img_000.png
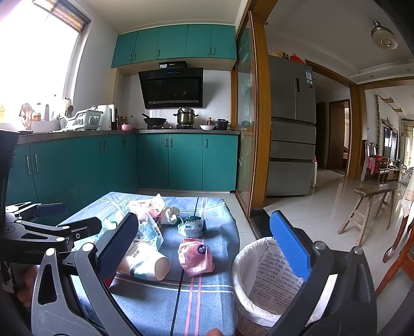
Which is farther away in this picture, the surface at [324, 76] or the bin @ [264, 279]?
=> surface at [324, 76]
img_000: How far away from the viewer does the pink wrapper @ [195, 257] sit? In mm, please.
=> 258
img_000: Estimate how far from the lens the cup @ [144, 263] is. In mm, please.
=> 230
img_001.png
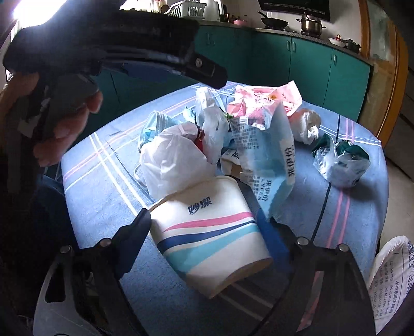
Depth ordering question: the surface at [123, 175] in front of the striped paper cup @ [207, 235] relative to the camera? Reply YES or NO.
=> NO
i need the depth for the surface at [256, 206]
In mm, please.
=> 149
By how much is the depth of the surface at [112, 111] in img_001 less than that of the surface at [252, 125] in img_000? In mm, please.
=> 754
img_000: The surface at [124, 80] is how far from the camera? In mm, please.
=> 2115
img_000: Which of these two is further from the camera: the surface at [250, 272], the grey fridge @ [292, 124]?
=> grey fridge @ [292, 124]
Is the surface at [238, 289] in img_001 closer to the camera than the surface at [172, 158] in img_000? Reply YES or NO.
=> YES
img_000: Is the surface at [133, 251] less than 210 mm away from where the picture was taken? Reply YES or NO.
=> NO
